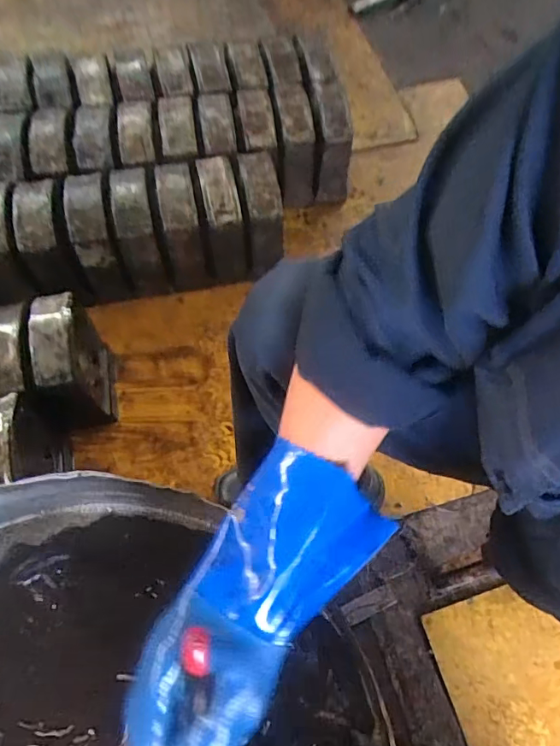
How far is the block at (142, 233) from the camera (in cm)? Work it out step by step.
Opposite edges: (122, 170), (150, 296)
True span ≈ 23.4 cm
Span in pixels = √((150 - 122)² + (296 - 170)²) = 129 px
Focal length ≈ 500 px
Distance = focal length × true span / span in pixels = 500 × 23.4 / 129 = 90.7 cm
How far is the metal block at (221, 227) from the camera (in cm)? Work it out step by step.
Opposite edges: (213, 157), (234, 283)
True span ≈ 23.5 cm
Span in pixels = √((234 - 213)² + (283 - 157)²) = 128 px
Distance = focal length × true span / span in pixels = 500 × 23.5 / 128 = 91.8 cm
